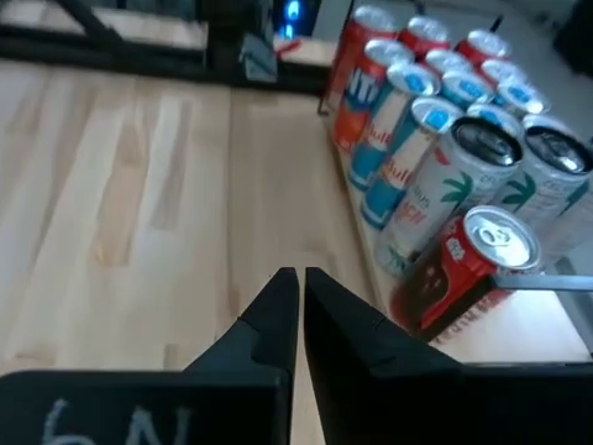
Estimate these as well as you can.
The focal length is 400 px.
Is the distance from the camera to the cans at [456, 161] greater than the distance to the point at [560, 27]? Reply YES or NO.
NO
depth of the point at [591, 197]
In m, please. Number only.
0.328
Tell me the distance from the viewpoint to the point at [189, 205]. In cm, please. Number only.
45.9
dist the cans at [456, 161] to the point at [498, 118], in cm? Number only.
10.8
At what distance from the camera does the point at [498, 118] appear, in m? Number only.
0.368
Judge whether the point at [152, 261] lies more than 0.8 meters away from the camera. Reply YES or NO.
NO
